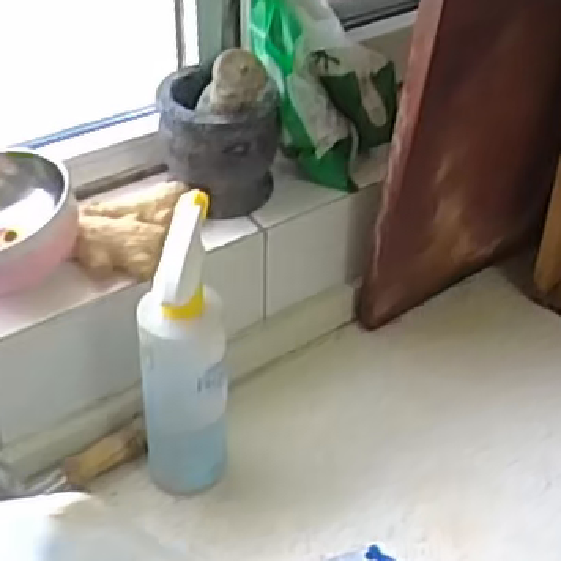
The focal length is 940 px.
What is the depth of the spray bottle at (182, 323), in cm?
73.3
